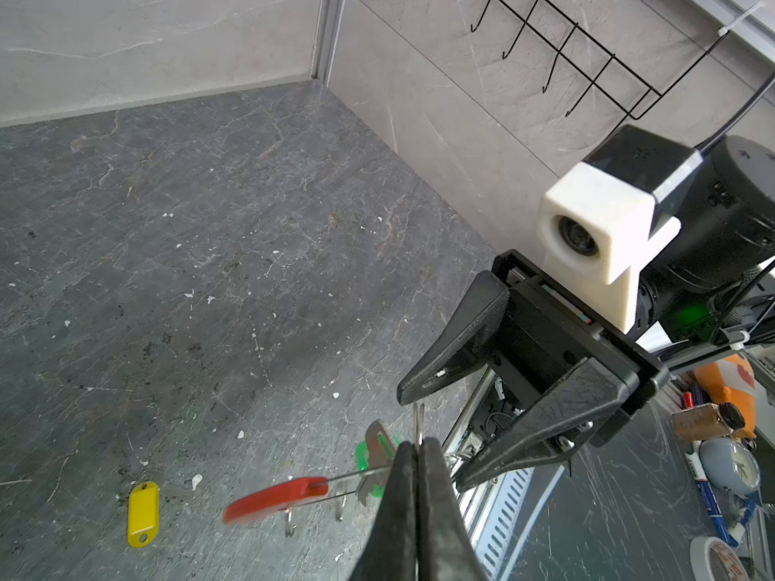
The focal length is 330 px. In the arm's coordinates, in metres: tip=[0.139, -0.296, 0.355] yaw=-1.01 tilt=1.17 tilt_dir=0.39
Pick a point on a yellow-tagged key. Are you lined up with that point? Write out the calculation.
Yellow-tagged key: at (144, 497)
Spot straight below the gripper: (290, 529)
Offset right in the image ~ -0.138 m
Offset up in the image ~ 0.022 m
Image right, in the arm's axes = (cos(yaw), sin(yaw)) = (cos(-1.01), sin(-1.01)) = (0.532, -0.847)
Image up, in the arm's axes = (-sin(yaw), cos(yaw)) = (0.847, 0.532)
Move = offset right * image right + offset up * image up = -0.138 * (0.532, -0.847) + 0.022 * (0.847, 0.532) = (-0.055, 0.129) m
New position = tip + move = (0.139, -0.296) + (-0.055, 0.129) = (0.084, -0.167) m
Length of the move = sqrt((-0.055)**2 + 0.129**2) = 0.140 m
Lined up (within 0.02 m)? 0.140 >= 0.02, so no
